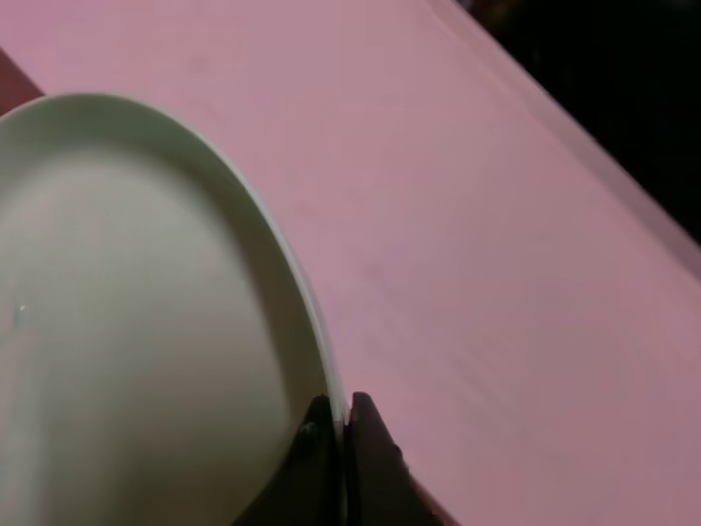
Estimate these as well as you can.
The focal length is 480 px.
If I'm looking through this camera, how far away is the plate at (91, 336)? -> 0.138 metres
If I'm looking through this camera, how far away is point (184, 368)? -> 0.127 metres
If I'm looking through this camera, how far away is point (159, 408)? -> 0.129 metres
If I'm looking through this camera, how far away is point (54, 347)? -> 0.143 metres
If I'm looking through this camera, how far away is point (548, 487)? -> 0.494 metres
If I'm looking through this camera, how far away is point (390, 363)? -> 0.511 metres
